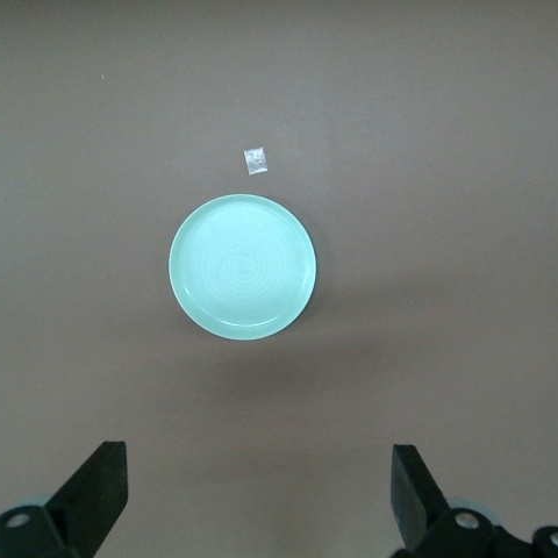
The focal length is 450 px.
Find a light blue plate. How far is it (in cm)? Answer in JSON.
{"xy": [243, 264], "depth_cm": 58.2}
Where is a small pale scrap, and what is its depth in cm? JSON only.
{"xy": [254, 156], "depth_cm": 56.2}
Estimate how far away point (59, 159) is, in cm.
56.3
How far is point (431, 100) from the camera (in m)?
0.549
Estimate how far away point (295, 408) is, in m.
0.616
